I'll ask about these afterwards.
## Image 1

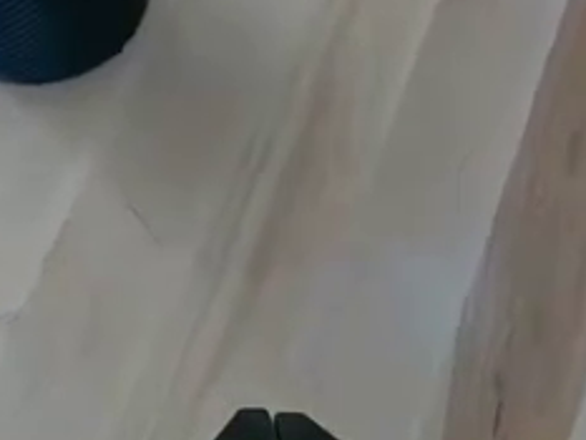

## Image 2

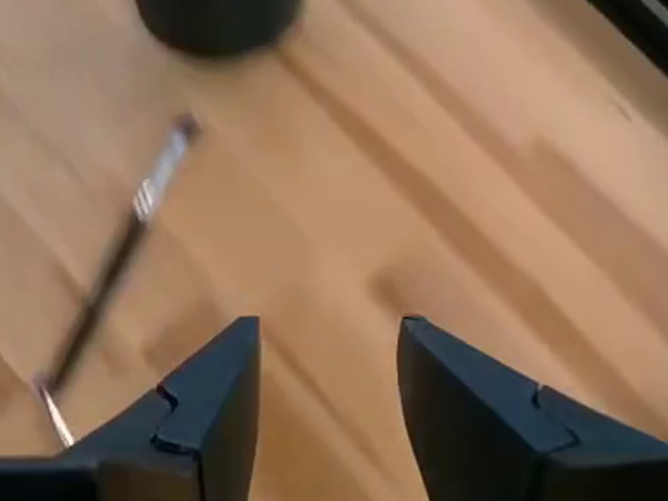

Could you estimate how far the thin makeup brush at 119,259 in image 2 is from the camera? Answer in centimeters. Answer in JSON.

{"value_cm": 23.7}

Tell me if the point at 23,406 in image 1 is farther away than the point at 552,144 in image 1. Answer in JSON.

{"value": false}

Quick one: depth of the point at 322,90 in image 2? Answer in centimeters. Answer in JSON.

{"value_cm": 26.2}

